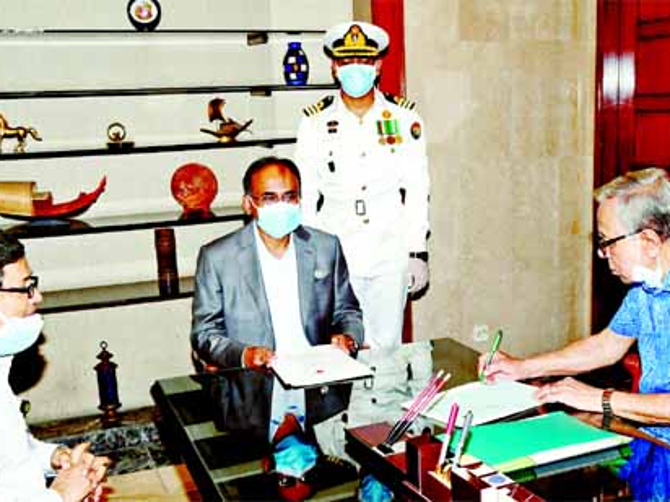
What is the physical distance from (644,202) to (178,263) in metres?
2.79

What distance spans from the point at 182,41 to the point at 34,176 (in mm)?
969

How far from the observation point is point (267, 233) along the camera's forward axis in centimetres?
276

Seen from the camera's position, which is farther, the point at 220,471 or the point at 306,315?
the point at 306,315

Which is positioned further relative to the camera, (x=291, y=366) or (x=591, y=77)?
(x=591, y=77)

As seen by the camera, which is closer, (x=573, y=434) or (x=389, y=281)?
(x=573, y=434)

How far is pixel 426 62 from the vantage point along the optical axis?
13.8 ft

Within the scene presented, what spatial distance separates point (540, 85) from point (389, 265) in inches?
61.1

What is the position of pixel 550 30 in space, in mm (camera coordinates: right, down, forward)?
(1197, -1229, 4509)

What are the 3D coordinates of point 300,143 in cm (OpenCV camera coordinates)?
(-16, -49, 373)

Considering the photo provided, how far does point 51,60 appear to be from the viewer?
154 inches

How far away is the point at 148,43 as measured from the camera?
403 cm

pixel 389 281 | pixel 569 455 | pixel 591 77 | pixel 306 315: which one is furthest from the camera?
pixel 591 77

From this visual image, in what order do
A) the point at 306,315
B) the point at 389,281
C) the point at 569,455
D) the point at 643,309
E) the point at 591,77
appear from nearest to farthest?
1. the point at 569,455
2. the point at 643,309
3. the point at 306,315
4. the point at 389,281
5. the point at 591,77

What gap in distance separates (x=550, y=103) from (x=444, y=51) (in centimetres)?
76

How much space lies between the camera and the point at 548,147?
4.62 metres

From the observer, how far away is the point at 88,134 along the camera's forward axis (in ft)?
13.1

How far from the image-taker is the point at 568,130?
4.66 meters

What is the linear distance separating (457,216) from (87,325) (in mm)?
1994

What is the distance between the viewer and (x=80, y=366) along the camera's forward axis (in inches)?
160

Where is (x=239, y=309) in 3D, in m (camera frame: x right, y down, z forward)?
(-0.31, 0.19, 2.70)

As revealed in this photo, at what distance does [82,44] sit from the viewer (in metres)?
3.94

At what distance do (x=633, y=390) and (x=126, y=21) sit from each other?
294 centimetres
